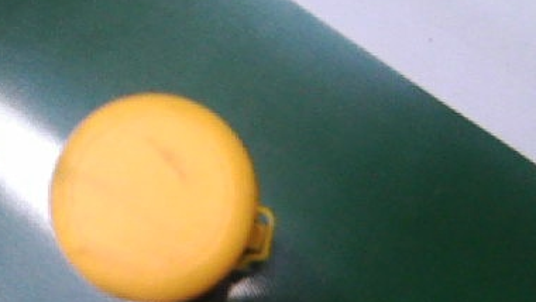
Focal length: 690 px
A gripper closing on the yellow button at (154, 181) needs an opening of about 3.4 cm.
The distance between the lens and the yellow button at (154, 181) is 11.3 cm.
